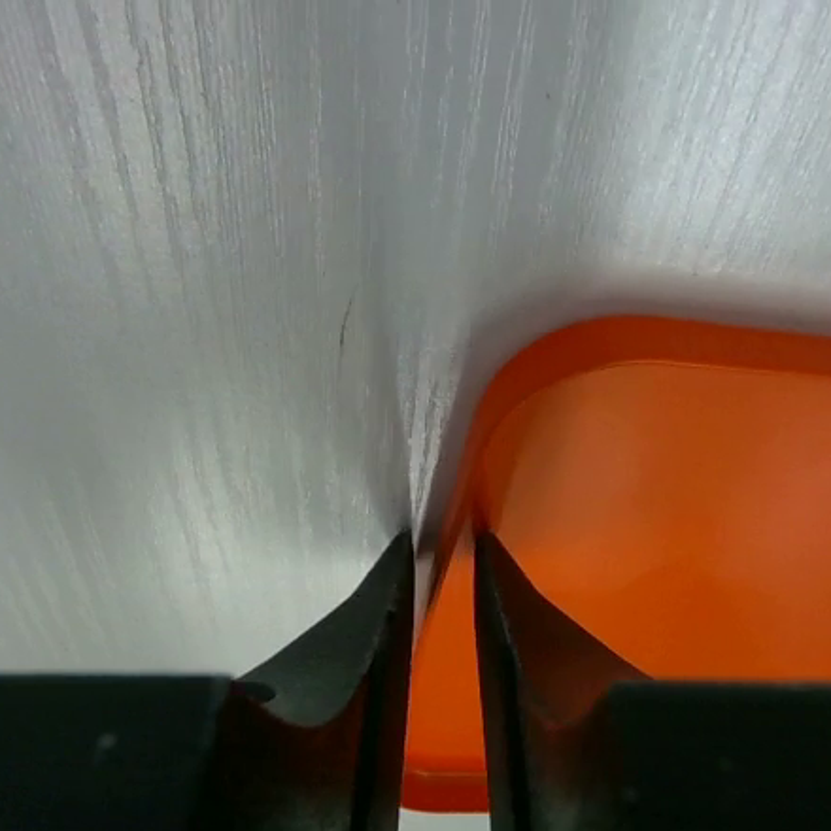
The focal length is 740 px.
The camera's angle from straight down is 43°.
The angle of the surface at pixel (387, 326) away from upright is 90°.
